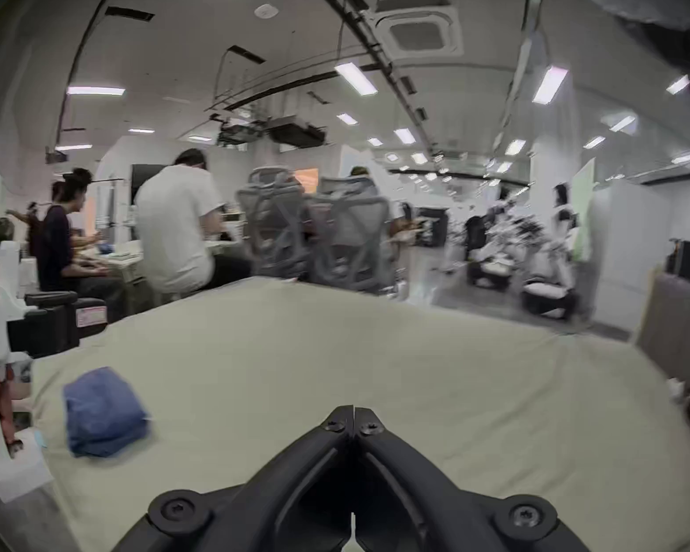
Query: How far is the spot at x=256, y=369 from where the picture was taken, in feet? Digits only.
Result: 1.7
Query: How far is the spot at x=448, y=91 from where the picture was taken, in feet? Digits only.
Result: 17.1
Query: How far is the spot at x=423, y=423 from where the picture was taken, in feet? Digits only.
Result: 1.2
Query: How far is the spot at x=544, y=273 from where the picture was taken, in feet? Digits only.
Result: 9.3
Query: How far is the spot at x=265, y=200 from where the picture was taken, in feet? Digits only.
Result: 5.4
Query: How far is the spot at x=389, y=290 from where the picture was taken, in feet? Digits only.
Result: 5.5
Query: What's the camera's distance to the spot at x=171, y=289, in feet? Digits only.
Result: 3.5
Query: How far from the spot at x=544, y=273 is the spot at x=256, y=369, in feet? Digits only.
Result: 12.5
